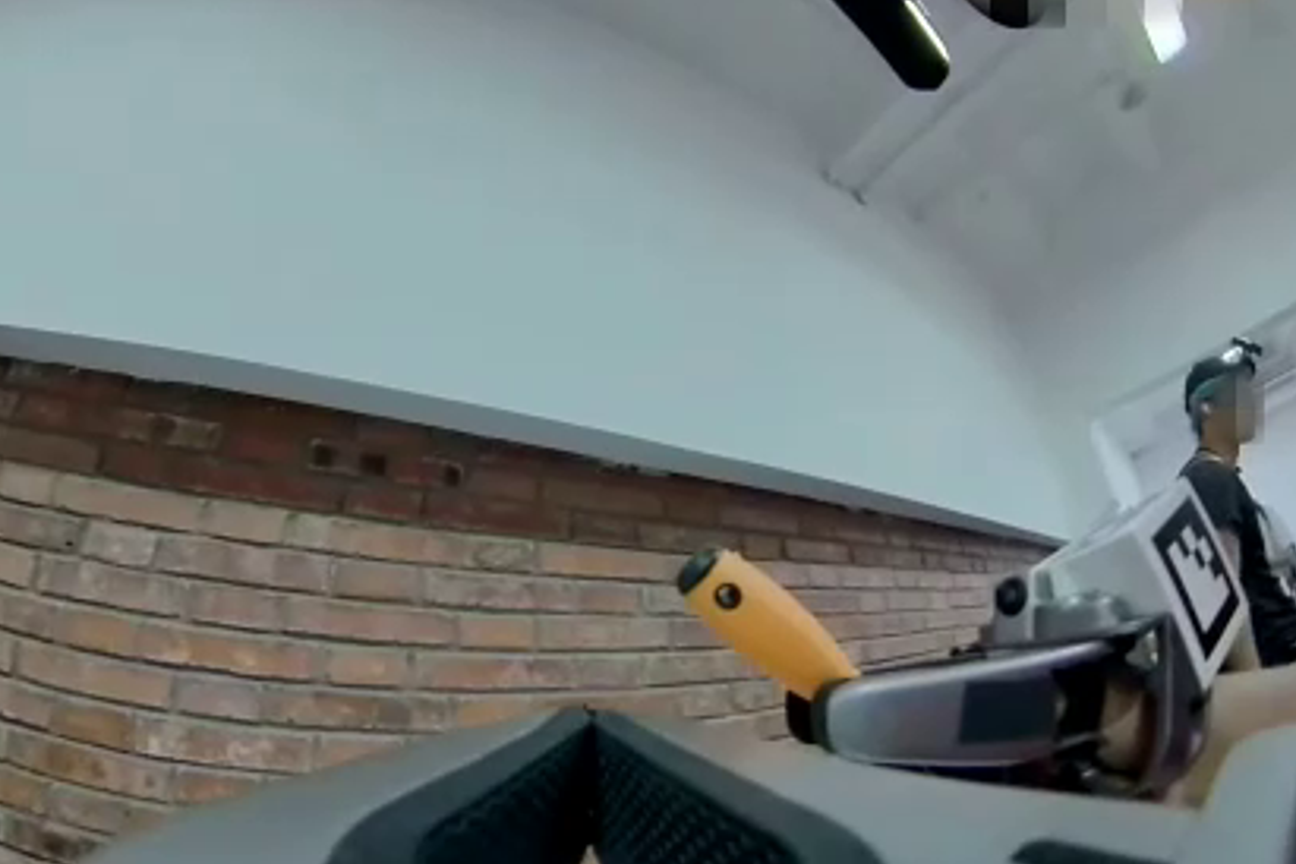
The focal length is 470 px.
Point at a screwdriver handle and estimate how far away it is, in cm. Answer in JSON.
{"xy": [726, 591], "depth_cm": 15.3}
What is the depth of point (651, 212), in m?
0.995
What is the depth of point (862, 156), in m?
1.538
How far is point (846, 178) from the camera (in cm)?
163.7
